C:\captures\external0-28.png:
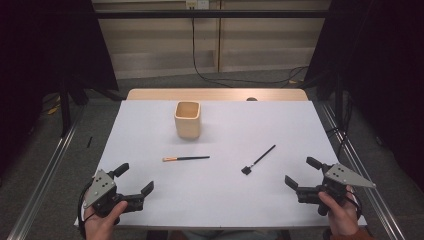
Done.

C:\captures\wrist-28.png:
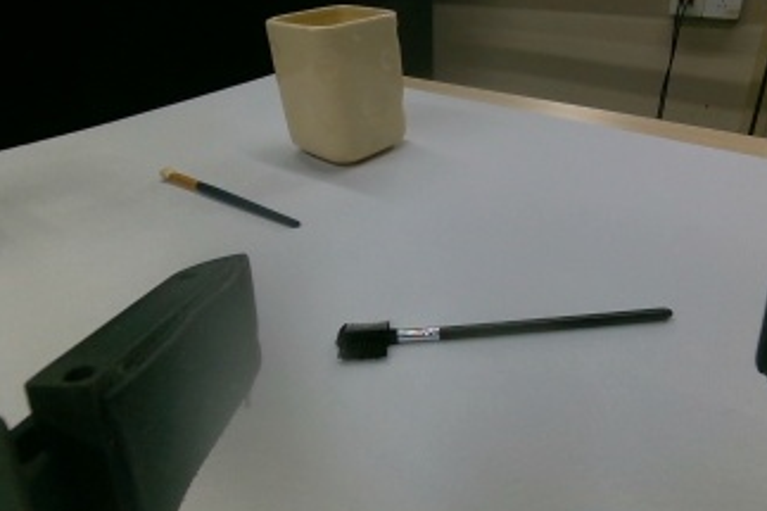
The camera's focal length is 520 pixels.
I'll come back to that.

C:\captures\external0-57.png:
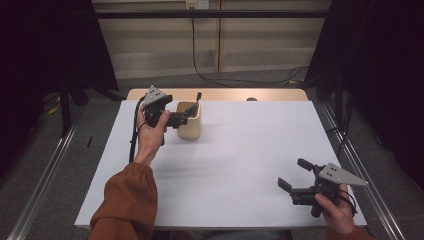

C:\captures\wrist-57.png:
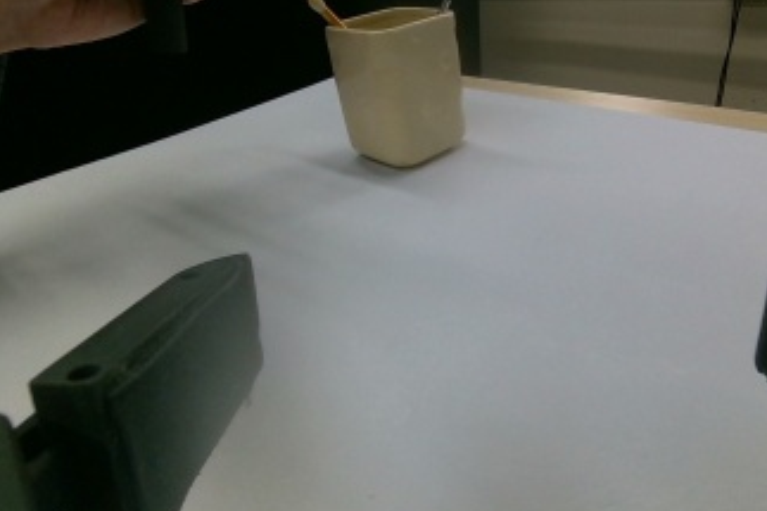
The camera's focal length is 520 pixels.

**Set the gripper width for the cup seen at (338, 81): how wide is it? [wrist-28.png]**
About 100 millimetres, judging by the image.

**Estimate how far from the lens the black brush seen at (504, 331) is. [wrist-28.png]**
That's 248 millimetres.

